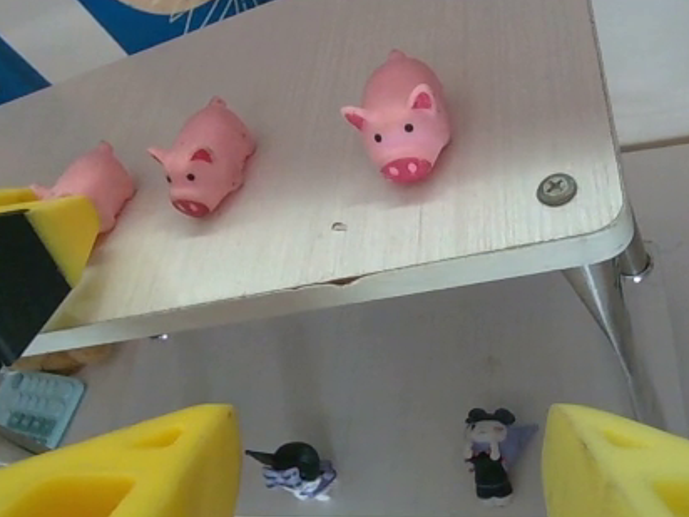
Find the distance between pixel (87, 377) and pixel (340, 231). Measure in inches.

About 25.9 inches.

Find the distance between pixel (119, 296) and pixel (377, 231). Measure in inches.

About 4.6 inches.

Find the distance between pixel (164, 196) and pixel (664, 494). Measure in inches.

About 10.4 inches.

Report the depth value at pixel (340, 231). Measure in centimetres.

Roughly 23.5 centimetres.

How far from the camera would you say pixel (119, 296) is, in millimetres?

That's 276 millimetres.

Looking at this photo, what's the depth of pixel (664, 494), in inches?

It's 2.8 inches away.

